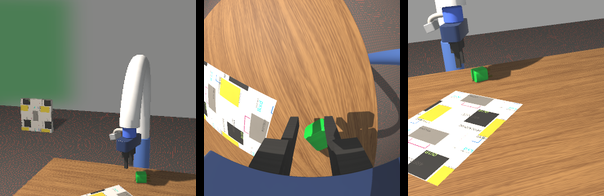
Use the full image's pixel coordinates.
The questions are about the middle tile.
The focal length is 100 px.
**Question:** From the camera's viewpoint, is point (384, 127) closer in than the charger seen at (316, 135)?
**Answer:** no

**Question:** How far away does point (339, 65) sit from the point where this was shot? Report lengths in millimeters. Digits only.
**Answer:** 139

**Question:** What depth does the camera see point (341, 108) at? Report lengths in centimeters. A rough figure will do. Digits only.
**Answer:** 16

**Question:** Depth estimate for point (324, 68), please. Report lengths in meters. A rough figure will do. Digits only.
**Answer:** 0.14

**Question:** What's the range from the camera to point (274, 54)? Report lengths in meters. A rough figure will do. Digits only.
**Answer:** 0.15

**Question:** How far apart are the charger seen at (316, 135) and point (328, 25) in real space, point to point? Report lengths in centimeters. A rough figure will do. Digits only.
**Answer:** 17

